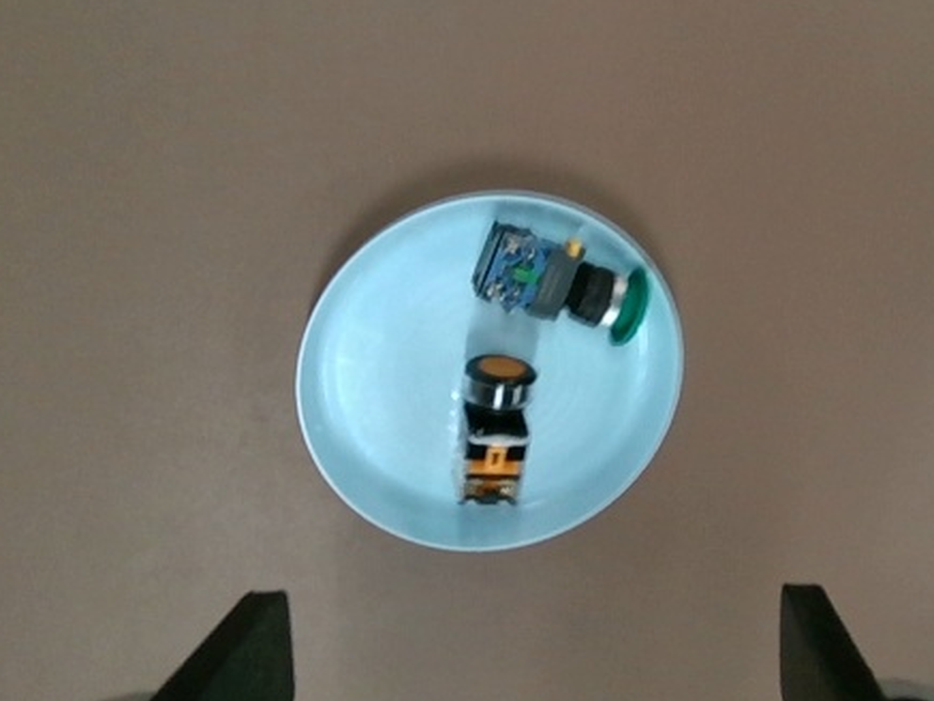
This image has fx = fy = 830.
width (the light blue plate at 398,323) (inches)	7.2
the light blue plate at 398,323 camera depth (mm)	393
